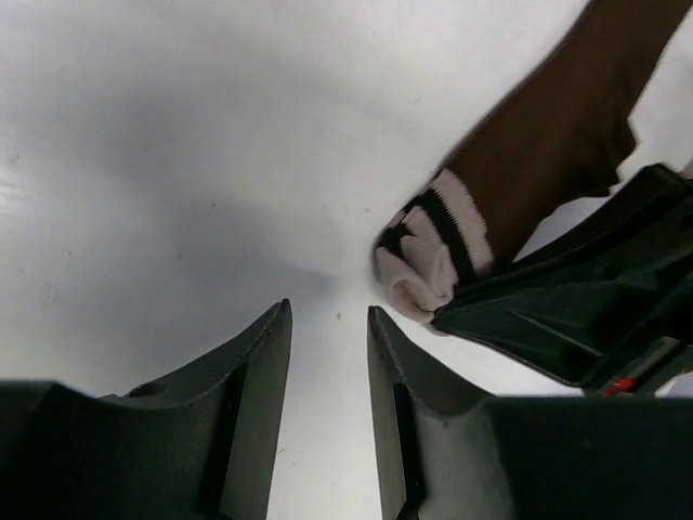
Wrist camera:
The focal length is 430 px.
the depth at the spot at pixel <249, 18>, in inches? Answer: 4.9
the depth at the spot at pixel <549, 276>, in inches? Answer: 7.6
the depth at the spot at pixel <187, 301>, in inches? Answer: 6.0
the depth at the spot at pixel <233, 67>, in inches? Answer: 5.1
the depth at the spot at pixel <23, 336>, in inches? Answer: 5.0
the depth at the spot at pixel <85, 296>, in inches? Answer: 5.2
